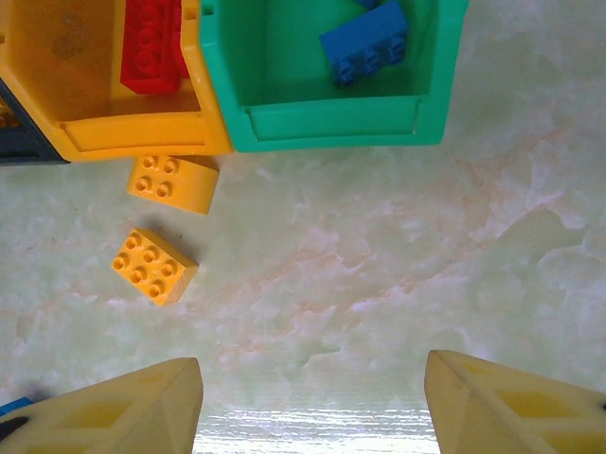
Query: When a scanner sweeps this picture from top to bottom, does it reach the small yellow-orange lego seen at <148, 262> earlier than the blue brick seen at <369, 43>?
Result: no
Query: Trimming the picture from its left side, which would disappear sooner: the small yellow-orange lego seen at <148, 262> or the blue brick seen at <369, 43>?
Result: the small yellow-orange lego
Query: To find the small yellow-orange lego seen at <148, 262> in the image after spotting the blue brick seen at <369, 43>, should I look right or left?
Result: left
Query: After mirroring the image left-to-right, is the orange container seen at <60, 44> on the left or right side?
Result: right
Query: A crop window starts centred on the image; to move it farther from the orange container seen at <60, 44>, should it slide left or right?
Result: right
